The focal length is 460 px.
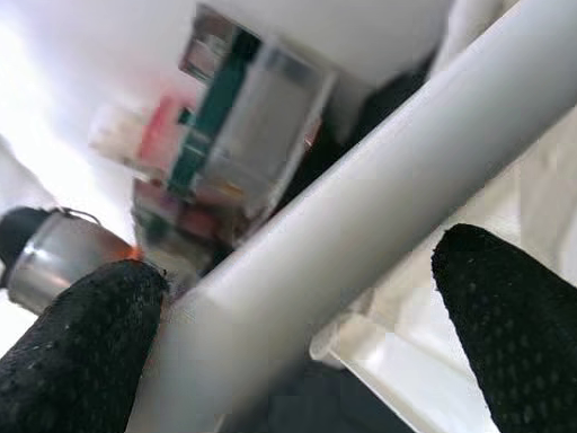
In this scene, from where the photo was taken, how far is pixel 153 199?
3.916ft

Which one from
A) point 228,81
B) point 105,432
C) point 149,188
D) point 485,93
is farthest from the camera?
point 149,188

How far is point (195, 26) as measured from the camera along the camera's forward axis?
0.899 metres

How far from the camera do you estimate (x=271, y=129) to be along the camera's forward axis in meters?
0.823

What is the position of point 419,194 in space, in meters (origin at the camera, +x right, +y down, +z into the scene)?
(0.024, -0.004, 0.086)

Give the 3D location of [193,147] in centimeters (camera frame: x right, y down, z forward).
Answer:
(-16.9, -12.2, 80.9)

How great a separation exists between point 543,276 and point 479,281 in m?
0.011

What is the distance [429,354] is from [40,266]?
0.987m

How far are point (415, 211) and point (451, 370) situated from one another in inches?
11.88

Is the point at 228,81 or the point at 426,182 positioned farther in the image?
the point at 228,81

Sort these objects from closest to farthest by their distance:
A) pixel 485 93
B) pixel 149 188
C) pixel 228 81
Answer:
pixel 485 93, pixel 228 81, pixel 149 188

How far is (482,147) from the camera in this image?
8.7 centimetres

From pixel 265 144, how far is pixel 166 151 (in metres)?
0.480

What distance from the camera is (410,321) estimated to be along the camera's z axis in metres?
0.428

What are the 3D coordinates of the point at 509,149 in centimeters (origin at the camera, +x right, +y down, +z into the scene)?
(4.2, -1.3, 8.9)

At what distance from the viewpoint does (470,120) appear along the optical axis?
0.087 metres

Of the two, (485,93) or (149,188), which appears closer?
(485,93)

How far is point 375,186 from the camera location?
0.087m

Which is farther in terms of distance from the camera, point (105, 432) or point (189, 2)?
point (189, 2)

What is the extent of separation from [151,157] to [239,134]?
1.678 feet

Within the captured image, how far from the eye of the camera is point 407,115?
92 millimetres

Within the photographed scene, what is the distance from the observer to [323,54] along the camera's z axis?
2.764 ft

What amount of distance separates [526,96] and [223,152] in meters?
0.727
